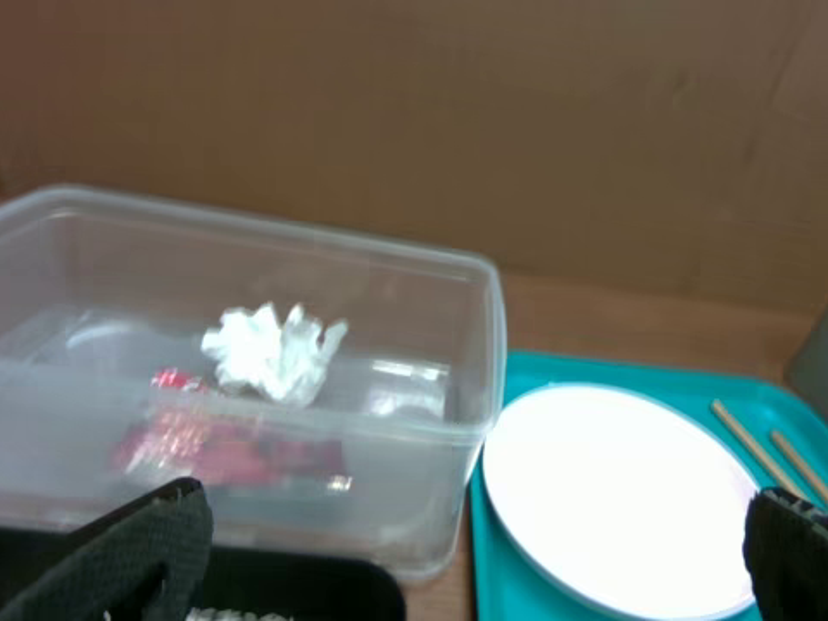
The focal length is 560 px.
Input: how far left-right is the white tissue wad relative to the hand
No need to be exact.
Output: Left by 0.14 m.
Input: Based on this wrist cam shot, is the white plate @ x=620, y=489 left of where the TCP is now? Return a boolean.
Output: False
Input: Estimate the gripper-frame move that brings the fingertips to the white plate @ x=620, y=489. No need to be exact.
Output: Right by 0.09 m; down by 0.20 m; forward by 0.21 m.
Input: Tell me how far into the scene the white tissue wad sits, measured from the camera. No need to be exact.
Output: ~0.36 m.
